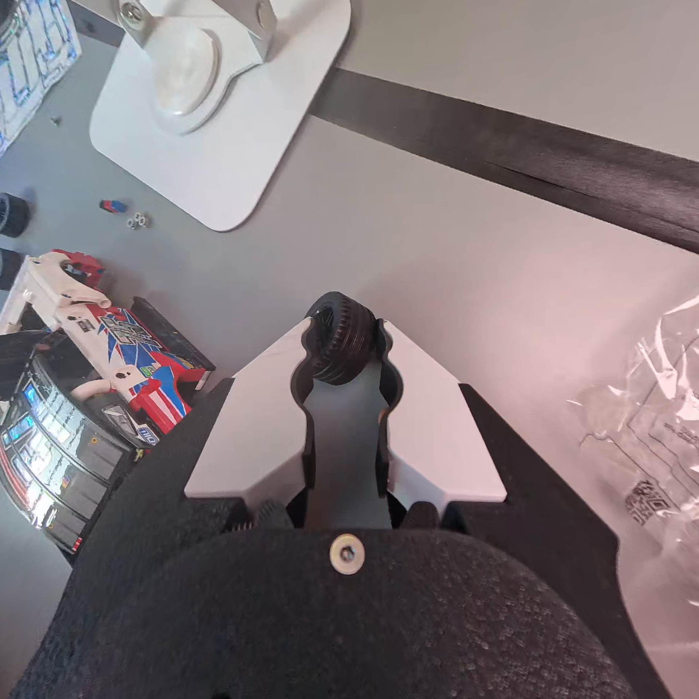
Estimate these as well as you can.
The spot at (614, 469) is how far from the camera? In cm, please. Seen from the camera, the spot at (614, 469) lies at a depth of 12.0cm.
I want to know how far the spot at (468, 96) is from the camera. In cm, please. The camera's distance to the spot at (468, 96) comes out to 15.2cm.
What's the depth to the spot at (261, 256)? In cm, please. The estimated depth of the spot at (261, 256) from the camera is 19.4cm.
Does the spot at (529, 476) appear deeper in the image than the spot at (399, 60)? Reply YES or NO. NO.
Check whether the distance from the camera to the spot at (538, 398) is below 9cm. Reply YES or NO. NO.
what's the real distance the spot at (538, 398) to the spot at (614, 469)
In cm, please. The 3D distance between the spot at (538, 398) and the spot at (614, 469) comes to 3.8cm.
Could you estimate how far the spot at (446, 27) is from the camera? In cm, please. The spot at (446, 27) sits 15.8cm from the camera.
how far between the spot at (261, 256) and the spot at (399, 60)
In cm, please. The actual distance between the spot at (261, 256) and the spot at (399, 60) is close to 13.7cm.
